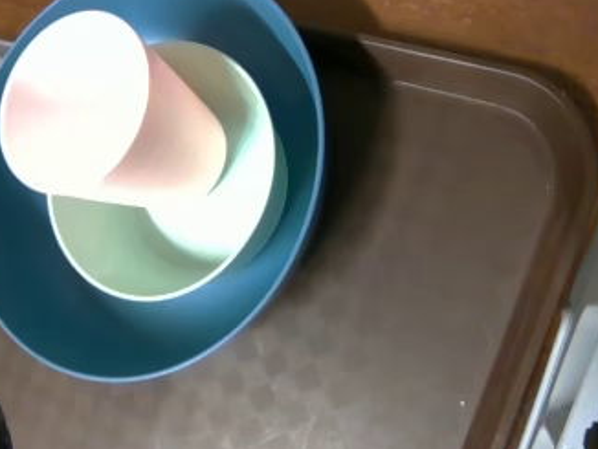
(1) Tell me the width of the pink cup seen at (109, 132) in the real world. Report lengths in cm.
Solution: 8.8 centimeters.
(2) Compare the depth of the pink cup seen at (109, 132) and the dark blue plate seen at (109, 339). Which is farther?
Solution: The dark blue plate.
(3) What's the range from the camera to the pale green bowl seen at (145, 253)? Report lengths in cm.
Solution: 30.1 centimeters.
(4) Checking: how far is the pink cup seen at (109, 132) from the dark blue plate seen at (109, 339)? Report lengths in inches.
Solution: 4.5 inches.
